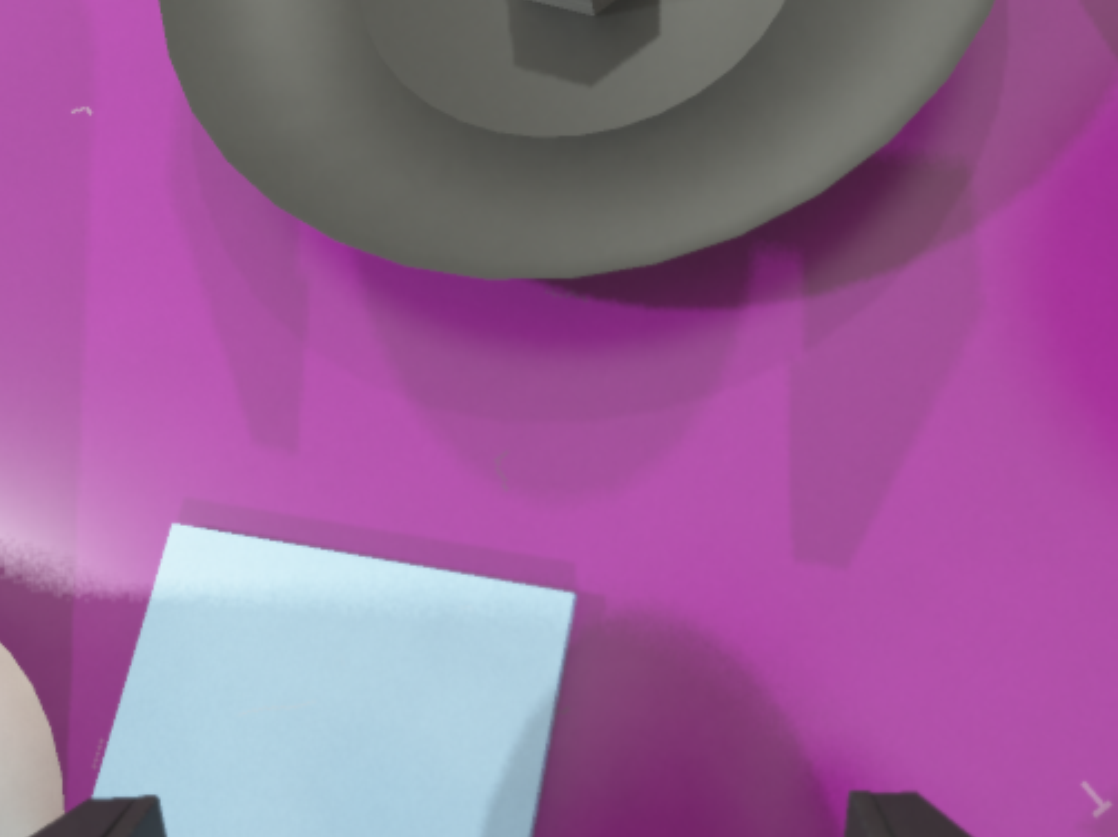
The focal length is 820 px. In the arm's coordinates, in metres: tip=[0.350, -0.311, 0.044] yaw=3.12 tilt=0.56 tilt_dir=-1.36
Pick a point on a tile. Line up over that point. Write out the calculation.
Tile: at (332, 798)
Going straight down, the gripper lands at: (551, 783)
Offset right in the image ≈ -0.032 m
Offset up in the image ≈ -0.003 m
Image right, in the arm's axes = (cos(yaw), sin(yaw)) = (cos(3.12), sin(3.12)) = (-1.000, 0.022)
Image up, in the arm's axes = (-sin(yaw), cos(yaw)) = (-0.022, -1.000)
Move = offset right × image right + offset up × image up = -0.032 × (-1.000, 0.022) + (-0.003) × (-0.022, -1.000) = (0.032, 0.002) m
Goal = tip + move = (0.350, -0.311) + (0.032, 0.002) = (0.382, -0.309) m
Distance to move = √(0.032² + 0.002²) = 0.032 m
Lined up before the move (within 0.02 m)? 0.032 ≥ 0.02, so no
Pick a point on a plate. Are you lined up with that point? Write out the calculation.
Plate: at (555, 112)
Going straight down, the gripper lands at: (551, 783)
Offset right in the image ≈ 0.001 m
Offset up in the image ≈ 0.110 m
Image right, in the arm's axes = (cos(yaw), sin(yaw)) = (cos(3.12), sin(3.12)) = (-1.000, 0.022)
Image up, in the arm's axes = (-sin(yaw), cos(yaw)) = (-0.022, -1.000)
Move = offset right × image right + offset up × image up = 0.001 × (-1.000, 0.022) + 0.110 × (-0.022, -1.000) = (-0.003, -0.110) m
Goal = tip + move = (0.350, -0.311) + (-0.003, -0.110) = (0.347, -0.421) m
Distance to move = √((-0.003)² + (-0.110)²) = 0.110 m
Lined up (within 0.02 m)? 0.110 ≥ 0.02, so no
